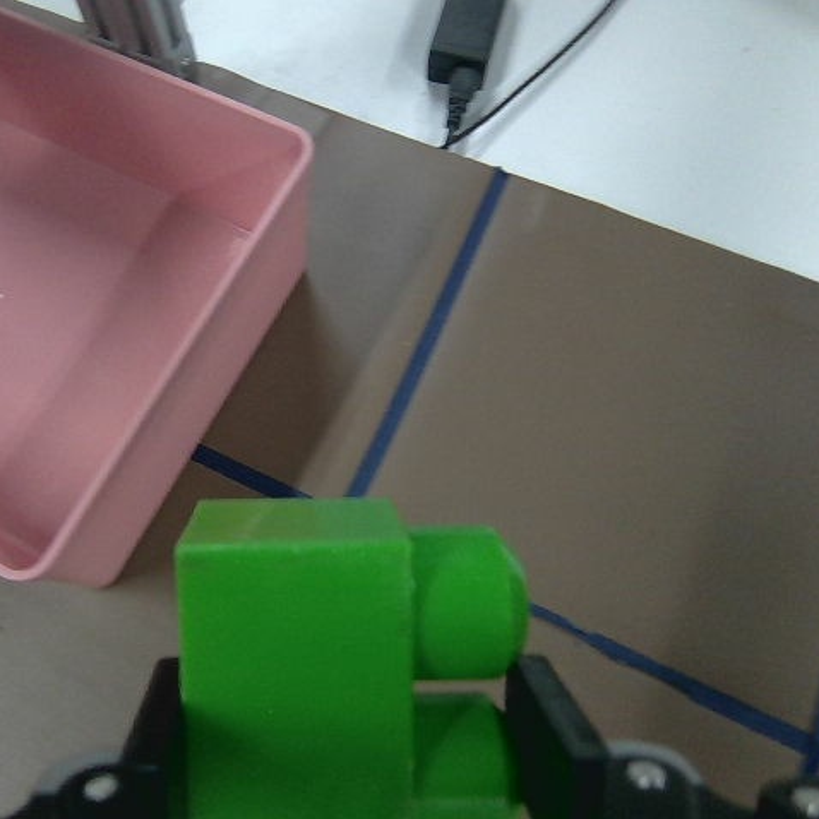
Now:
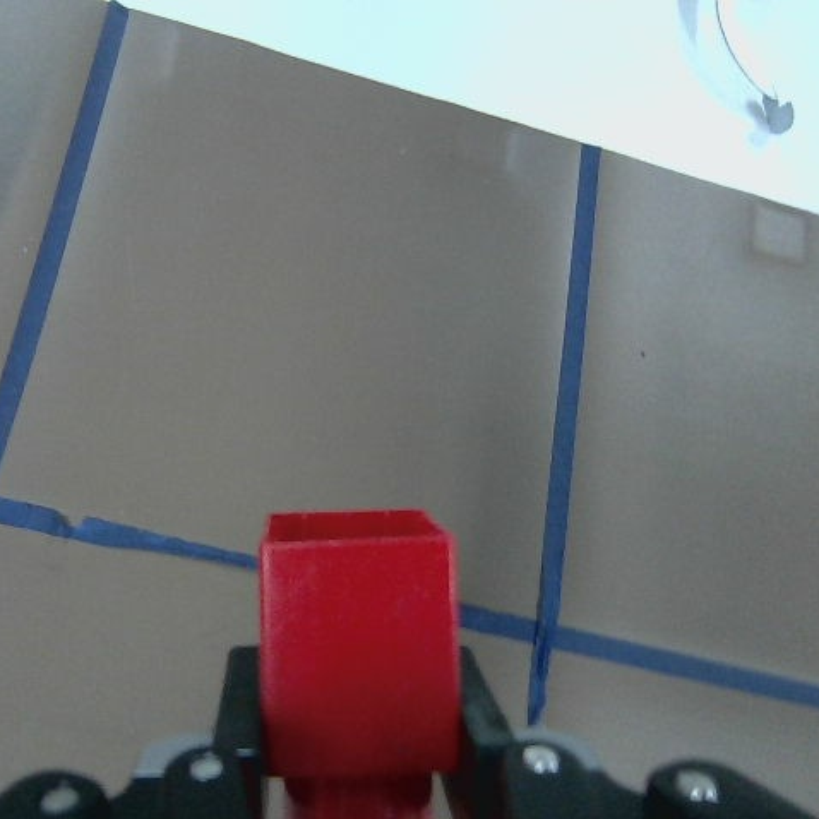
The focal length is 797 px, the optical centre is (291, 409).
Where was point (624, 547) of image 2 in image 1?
out of view
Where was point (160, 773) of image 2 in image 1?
on the gripper
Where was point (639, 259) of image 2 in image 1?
out of view
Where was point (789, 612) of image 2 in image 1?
out of view
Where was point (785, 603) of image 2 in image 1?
out of view
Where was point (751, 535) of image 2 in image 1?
out of view
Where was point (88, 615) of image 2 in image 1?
hidden
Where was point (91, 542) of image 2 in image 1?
hidden
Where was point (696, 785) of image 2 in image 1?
on the gripper
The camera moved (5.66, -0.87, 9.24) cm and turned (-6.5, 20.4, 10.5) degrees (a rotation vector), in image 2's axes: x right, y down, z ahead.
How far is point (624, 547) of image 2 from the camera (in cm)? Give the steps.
Match in image 1: out of view, so can't triangulate
Depth by eye ≈ 35.1 cm
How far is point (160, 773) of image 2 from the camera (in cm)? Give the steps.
Match in image 1: it moves with the camera, so can't triangulate
Depth by eye ≈ 11.3 cm
